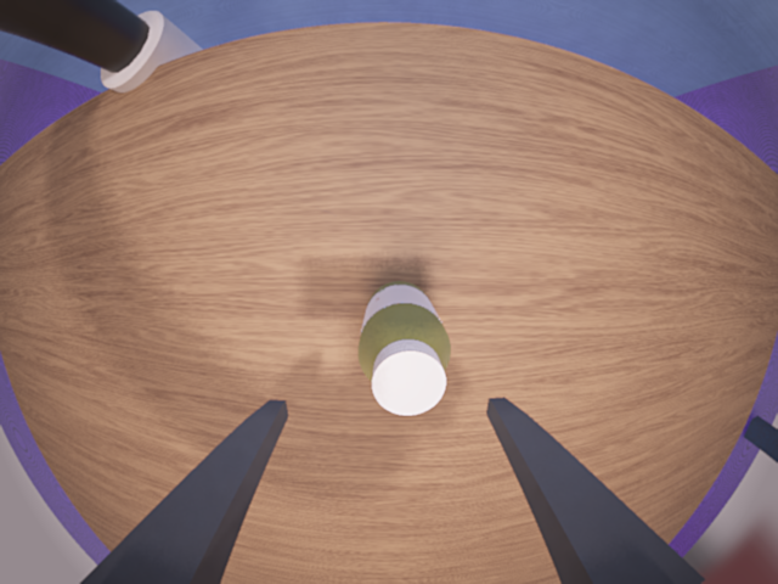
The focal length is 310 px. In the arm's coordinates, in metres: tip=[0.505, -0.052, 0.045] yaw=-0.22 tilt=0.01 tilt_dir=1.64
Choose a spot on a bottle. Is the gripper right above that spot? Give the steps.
Bottle: at (404, 348)
Where the gripper would land: (387, 389)
Offset right in the image ≈ 0.007 m
Offset up in the image ≈ 0.016 m
Image right, in the arm's axes = (cos(yaw), sin(yaw)) = (cos(-0.22), sin(-0.22)) = (0.976, -0.218)
Image up, in the arm's axes = (-sin(yaw), cos(yaw)) = (0.218, 0.976)
Move = offset right × image right + offset up × image up = 0.007 × (0.976, -0.218) + 0.016 × (0.218, 0.976) = (0.010, 0.014) m
Target = tip + move = (0.505, -0.052) + (0.010, 0.014) = (0.515, -0.038) m
Distance to move = √(0.010² + 0.014²) = 0.017 m
Lined up (within 0.02 m)? 0.017 < 0.02, so yes
